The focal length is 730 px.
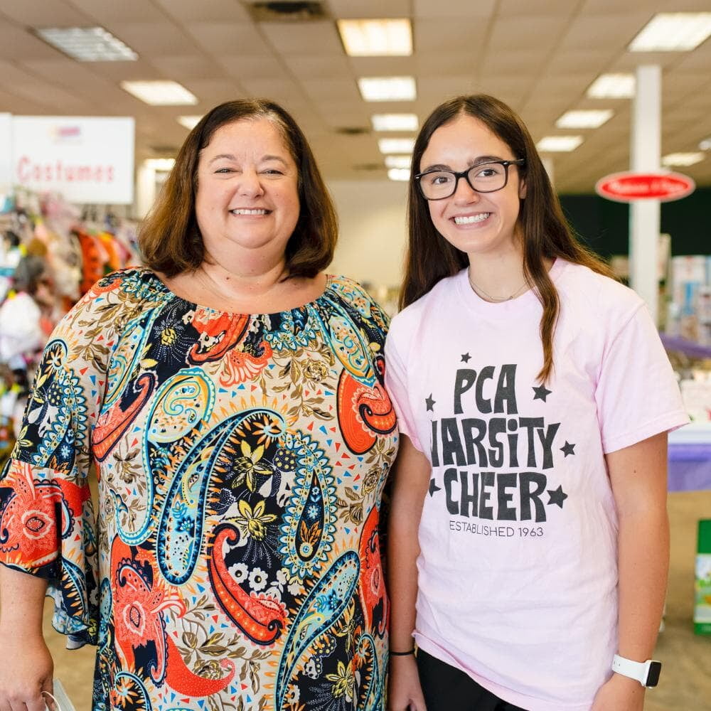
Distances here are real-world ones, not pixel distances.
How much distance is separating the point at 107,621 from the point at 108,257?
3483 millimetres

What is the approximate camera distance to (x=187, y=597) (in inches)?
47.3

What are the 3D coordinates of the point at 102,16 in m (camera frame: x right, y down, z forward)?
(-1.85, -2.47, 5.30)

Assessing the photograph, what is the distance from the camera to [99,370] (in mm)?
1264

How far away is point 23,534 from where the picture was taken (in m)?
1.24

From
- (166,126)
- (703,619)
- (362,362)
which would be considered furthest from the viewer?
(166,126)

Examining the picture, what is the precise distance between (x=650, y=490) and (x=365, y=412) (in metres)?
0.50

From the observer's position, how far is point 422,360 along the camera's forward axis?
132cm

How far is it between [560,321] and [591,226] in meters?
16.2

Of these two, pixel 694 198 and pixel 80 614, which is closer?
pixel 80 614

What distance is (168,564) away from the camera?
1.20 m

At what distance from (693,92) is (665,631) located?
248 inches

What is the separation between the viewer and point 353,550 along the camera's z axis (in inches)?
51.3

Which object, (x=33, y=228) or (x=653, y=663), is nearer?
(x=653, y=663)

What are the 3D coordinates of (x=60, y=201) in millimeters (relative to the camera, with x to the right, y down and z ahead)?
(-1484, -775, 3668)

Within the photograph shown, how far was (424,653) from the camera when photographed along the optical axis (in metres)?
1.34

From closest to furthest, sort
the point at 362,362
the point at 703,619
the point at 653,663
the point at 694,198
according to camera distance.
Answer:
the point at 653,663 → the point at 362,362 → the point at 703,619 → the point at 694,198

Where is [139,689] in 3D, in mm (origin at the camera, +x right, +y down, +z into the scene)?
(-364, 564, 1229)

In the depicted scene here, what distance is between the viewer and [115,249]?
4.59m

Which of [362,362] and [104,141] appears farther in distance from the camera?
[104,141]

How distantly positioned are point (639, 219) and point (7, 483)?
6.72 m

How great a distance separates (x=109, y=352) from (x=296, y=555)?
48 centimetres

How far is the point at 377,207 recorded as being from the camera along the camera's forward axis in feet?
41.5
